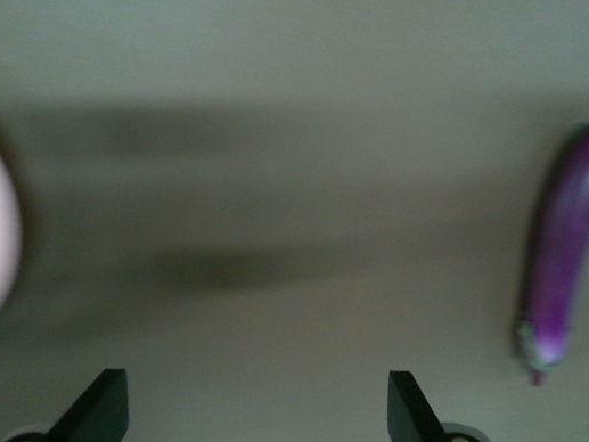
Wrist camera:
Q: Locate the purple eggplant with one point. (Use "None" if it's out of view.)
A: 566,243
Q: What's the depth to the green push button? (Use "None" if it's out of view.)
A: None
